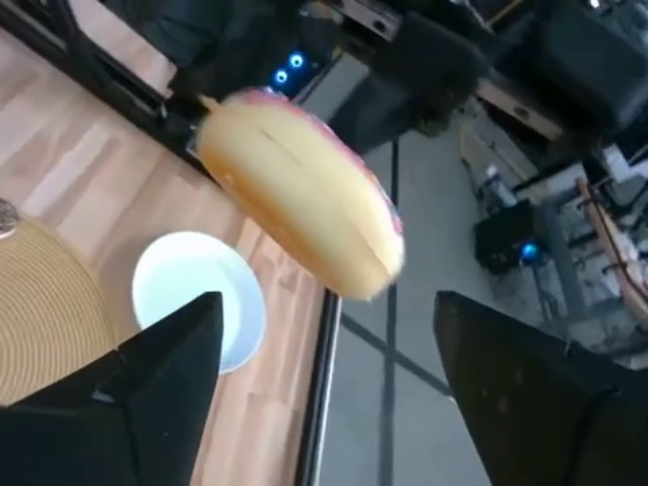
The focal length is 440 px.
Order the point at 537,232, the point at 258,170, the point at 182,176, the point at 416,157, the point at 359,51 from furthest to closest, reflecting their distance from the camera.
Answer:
the point at 416,157 > the point at 537,232 > the point at 182,176 > the point at 359,51 > the point at 258,170

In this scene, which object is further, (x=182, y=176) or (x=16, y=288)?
(x=182, y=176)

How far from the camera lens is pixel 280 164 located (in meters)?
0.119

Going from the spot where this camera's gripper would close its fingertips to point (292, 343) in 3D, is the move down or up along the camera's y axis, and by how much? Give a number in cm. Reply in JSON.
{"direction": "down", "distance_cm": 13.5}

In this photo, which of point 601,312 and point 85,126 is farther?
point 601,312

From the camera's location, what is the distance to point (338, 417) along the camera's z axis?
1.852 meters

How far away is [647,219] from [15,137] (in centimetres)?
452.6

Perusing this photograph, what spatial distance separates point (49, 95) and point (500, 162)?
5.061 meters

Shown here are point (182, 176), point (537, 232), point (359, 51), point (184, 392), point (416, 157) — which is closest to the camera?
point (184, 392)

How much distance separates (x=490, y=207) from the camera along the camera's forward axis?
14.697 feet

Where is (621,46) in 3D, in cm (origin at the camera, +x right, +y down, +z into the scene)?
(9.1, -6.0, 13.9)

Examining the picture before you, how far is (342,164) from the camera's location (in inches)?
4.75

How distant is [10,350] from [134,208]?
0.234m

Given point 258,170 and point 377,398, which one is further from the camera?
point 377,398

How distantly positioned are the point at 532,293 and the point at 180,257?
143.21 inches

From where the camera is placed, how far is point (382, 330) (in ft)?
7.752

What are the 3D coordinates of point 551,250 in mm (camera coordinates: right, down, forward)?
(1769, 58, 3532)

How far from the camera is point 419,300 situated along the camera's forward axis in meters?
2.773

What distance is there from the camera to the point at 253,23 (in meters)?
0.155

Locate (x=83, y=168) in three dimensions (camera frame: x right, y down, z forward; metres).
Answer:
(-0.312, -0.097, 0.549)

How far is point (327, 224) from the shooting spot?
12.1 cm

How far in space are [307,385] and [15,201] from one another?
0.452 meters

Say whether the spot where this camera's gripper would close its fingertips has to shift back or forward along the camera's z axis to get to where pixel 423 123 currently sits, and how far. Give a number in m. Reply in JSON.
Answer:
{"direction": "forward", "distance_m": 0.068}

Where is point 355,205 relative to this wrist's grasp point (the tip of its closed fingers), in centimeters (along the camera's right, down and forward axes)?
(0.5, -2.8, 1.1)

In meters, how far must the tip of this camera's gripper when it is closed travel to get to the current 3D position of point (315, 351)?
0.608

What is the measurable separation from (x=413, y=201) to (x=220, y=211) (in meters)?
2.807

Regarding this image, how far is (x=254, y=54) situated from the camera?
0.156 metres
